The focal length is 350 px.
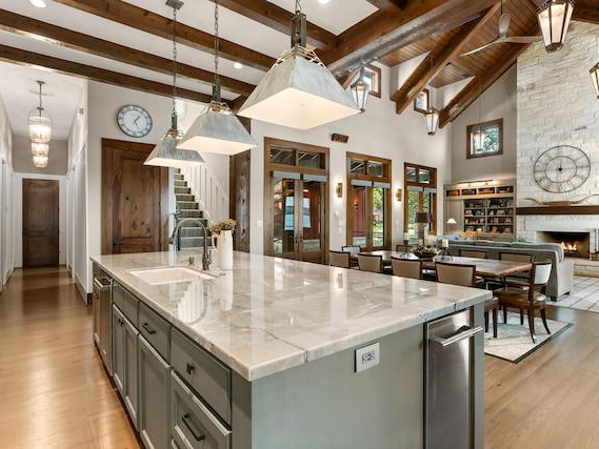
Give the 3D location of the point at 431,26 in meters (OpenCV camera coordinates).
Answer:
(1.46, -2.19, 3.80)

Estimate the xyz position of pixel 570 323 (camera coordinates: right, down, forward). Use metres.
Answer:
(3.51, 1.28, 4.41)

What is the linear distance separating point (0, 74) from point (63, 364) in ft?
16.6

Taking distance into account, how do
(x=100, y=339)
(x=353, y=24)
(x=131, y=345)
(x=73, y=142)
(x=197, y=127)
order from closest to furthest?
(x=131, y=345)
(x=197, y=127)
(x=100, y=339)
(x=353, y=24)
(x=73, y=142)

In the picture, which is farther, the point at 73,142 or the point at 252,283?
the point at 73,142

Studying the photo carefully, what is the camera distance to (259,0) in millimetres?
3739

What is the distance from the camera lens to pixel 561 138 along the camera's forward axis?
864 centimetres

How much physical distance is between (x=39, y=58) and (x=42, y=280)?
514 cm

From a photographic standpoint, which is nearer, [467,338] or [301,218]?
[467,338]

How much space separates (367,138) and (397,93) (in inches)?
65.7

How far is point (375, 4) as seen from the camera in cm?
359

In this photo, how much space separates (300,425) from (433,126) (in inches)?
266

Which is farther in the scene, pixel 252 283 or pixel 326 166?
pixel 326 166

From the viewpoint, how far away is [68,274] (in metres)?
8.56

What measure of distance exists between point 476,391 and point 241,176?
5.52 metres

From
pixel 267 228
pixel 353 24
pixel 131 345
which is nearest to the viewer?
pixel 131 345

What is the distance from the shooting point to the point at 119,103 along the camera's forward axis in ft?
18.8

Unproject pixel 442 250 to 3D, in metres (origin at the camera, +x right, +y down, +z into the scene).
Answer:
(2.10, 0.38, 5.02)

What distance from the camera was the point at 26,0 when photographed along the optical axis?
361cm

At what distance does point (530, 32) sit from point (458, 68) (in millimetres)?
1766

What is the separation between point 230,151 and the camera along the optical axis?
3.22 meters

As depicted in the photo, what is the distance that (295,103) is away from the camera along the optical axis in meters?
2.18

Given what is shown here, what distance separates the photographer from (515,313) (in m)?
4.93
